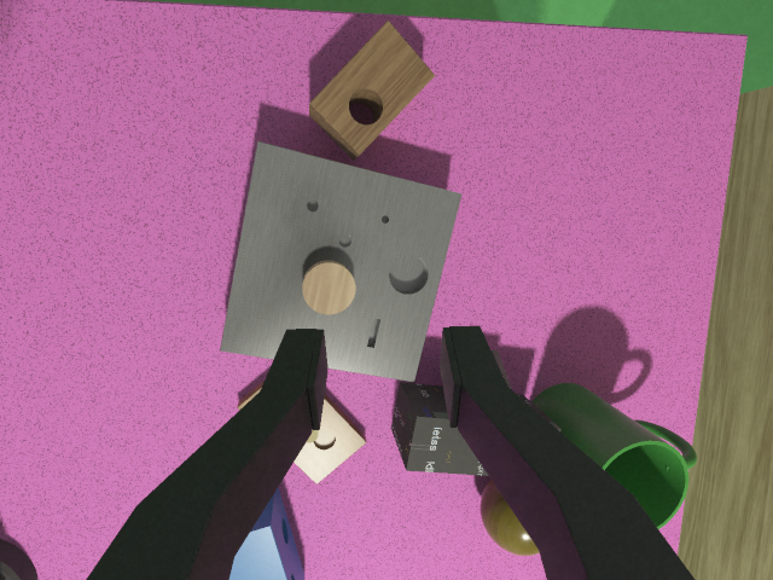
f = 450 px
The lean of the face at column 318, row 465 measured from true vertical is 90°.
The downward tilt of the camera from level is 75°.
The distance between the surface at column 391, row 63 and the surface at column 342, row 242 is 13 centimetres.
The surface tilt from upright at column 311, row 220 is 90°.
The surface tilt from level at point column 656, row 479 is 90°.
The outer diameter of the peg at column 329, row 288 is 4 centimetres.
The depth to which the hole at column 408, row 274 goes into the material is 1 centimetre.
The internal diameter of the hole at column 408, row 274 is 3 centimetres.
